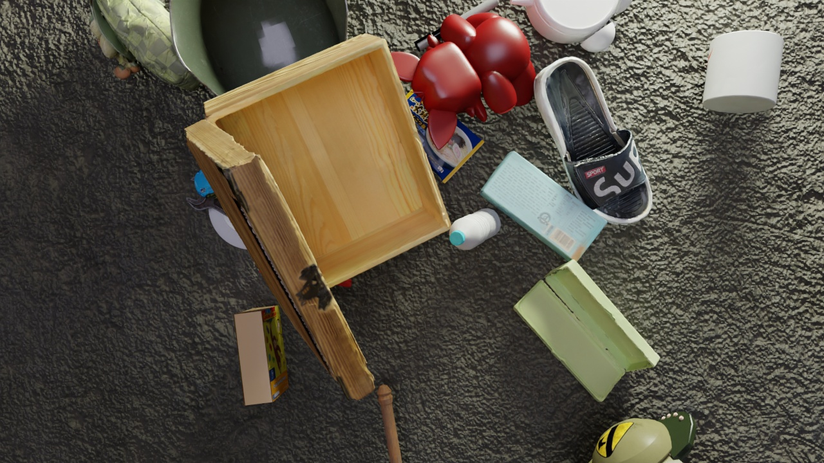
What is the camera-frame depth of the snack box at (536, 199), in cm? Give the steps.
Edges: (494, 170), (591, 243)
Actual span across the line of sight: about 17.7 cm
Span in the image = sqrt((591 - 494)^2 + (243 - 170)^2) = 121 px
Focal length: about 590 px
Depth = focal length * actual span / span in the image = 590 * 17.7 / 121 = 86.3 cm
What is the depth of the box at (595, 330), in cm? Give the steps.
Edges: (539, 281), (623, 376)
Actual span across the line of sight: about 18.0 cm
Span in the image = sqrt((623 - 539)^2 + (376 - 281)^2) = 127 px
Depth = focal length * actual span / span in the image = 590 * 18.0 / 127 = 83.6 cm
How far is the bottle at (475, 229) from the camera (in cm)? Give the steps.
Edges: (449, 241), (499, 218)
Actual span across the line of sight: about 7.6 cm
Span in the image = sqrt((499 - 449)^2 + (241 - 218)^2) = 55 px
Depth = focal length * actual span / span in the image = 590 * 7.6 / 55 = 81.5 cm
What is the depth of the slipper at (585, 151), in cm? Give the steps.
Edges: (560, 58), (629, 224)
Actual span across the line of sight: about 25.4 cm
Span in the image = sqrt((629 - 560)^2 + (224 - 58)^2) = 180 px
Depth = focal length * actual span / span in the image = 590 * 25.4 / 180 = 83.3 cm
